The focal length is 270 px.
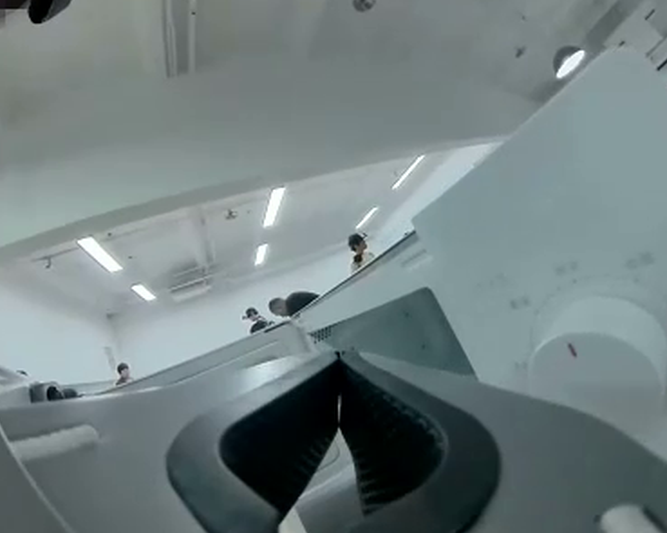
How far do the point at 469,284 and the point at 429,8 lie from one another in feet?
12.07

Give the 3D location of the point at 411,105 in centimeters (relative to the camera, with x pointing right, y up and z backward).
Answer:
(91.9, 188.4, -280.2)

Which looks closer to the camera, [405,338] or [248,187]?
[405,338]

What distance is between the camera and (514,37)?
2688mm

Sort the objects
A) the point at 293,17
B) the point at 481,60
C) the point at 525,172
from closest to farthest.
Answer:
the point at 525,172 → the point at 293,17 → the point at 481,60

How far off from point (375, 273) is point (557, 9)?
5426mm

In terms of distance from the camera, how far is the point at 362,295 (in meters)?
0.23

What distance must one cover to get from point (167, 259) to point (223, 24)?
4.18 meters

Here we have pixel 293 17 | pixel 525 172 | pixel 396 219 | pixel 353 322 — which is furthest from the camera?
pixel 396 219

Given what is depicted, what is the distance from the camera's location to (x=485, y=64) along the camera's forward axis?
3093mm

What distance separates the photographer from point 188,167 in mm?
1854

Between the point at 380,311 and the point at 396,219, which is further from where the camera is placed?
the point at 396,219

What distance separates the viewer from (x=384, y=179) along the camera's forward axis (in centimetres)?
509.3

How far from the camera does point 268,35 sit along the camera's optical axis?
2035 mm

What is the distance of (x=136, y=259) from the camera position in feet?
14.12

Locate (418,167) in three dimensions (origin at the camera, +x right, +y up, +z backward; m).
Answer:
(1.699, 1.960, -5.055)

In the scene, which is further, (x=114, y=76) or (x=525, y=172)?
(x=114, y=76)

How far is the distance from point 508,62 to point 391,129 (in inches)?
111.61

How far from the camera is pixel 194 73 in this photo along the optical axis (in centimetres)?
198.6

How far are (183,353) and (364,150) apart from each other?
593.5cm

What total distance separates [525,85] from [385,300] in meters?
5.87

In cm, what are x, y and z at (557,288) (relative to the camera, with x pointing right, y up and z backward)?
(6.4, -0.8, -6.6)

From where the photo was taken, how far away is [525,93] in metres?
3.78
